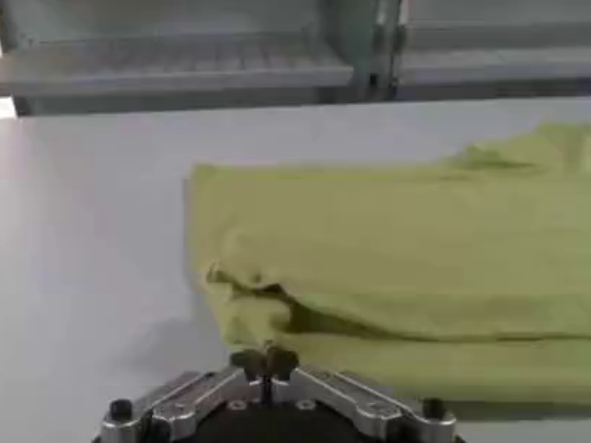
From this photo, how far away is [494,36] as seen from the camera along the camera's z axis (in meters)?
1.384

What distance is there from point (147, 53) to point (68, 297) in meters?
1.074

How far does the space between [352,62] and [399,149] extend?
2.199ft

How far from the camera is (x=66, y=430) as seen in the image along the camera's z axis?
0.204 metres

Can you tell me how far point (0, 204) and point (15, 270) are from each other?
115 millimetres

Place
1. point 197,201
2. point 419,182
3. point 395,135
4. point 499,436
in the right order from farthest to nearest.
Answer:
point 395,135 → point 419,182 → point 197,201 → point 499,436

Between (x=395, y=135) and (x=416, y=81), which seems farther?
(x=416, y=81)

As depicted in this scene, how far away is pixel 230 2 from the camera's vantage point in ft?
4.378

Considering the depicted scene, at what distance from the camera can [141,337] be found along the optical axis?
0.855 feet

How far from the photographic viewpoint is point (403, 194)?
41.7cm

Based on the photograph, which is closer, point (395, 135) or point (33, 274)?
point (33, 274)

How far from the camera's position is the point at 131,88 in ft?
3.396

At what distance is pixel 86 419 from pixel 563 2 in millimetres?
1675

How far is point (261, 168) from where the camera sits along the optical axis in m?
0.443

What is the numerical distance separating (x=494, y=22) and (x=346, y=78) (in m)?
0.642

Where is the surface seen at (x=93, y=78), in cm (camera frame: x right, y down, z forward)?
(-45.0, -32.1, 102.1)

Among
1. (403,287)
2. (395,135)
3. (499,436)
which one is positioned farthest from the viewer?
(395,135)

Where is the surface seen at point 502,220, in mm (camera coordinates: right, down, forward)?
(154, 0, 379)

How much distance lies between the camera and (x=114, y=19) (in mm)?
1303

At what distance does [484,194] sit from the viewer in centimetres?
41.5

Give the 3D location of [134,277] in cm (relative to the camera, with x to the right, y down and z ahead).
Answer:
(-10.9, 3.8, 30.8)

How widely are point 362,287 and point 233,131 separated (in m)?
0.323

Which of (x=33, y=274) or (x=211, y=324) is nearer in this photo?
(x=211, y=324)
